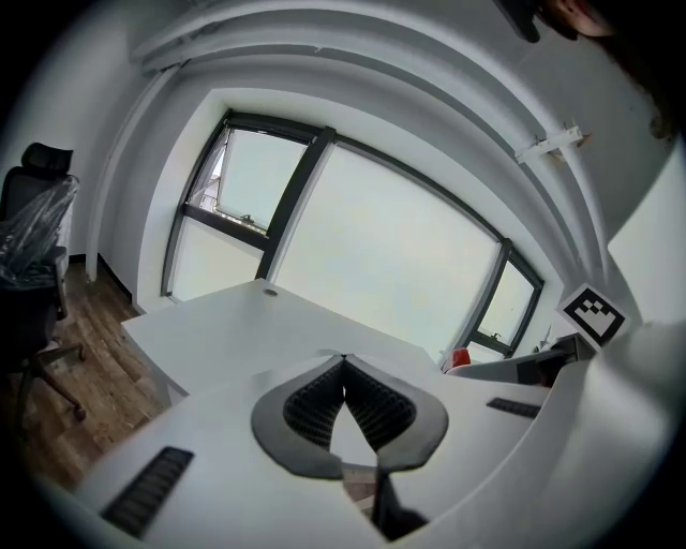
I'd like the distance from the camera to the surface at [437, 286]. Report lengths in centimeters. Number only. 106.7
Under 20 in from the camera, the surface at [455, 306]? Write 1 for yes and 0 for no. 0
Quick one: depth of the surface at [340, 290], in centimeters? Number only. 105.3
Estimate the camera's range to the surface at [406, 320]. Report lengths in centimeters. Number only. 109.6
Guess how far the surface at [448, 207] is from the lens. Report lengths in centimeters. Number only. 98.8
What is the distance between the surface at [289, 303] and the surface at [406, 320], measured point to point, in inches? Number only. 33.8
